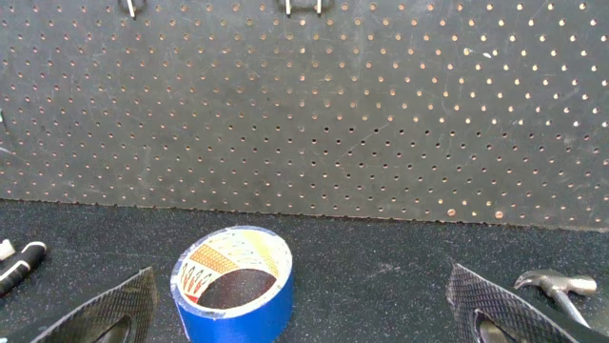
Which way should the pegboard at pixel (409,110) be pushed to move it toward the middle of the photo, left or right?
A. left
B. right
A.
Which direction in the picture, right or left, would the tape roll travel if it were pushed directly away from the gripper?
A. right
B. left
B.
